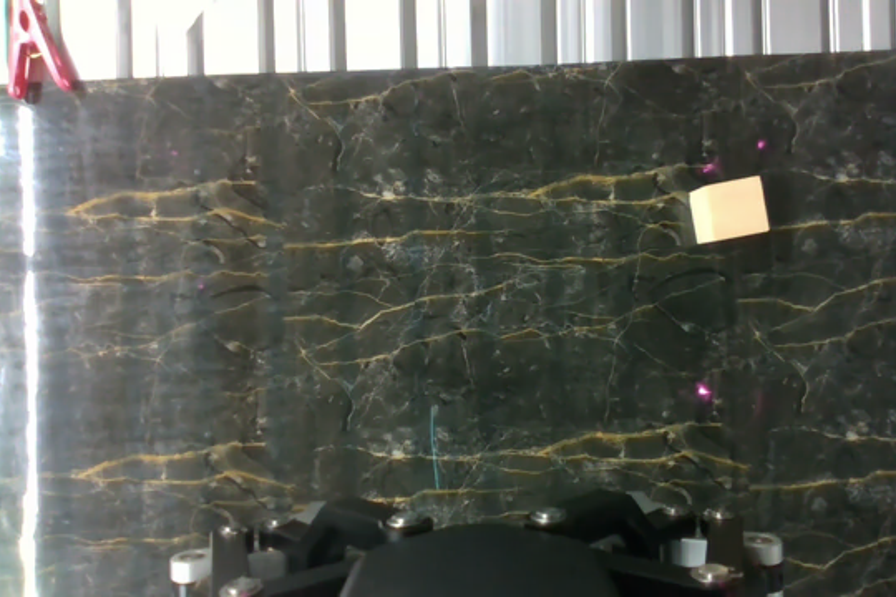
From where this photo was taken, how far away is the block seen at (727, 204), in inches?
15.8 in

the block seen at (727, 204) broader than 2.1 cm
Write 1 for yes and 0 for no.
1

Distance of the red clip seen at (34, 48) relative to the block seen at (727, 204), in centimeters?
38.8 cm

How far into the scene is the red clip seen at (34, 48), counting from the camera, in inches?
16.3 in

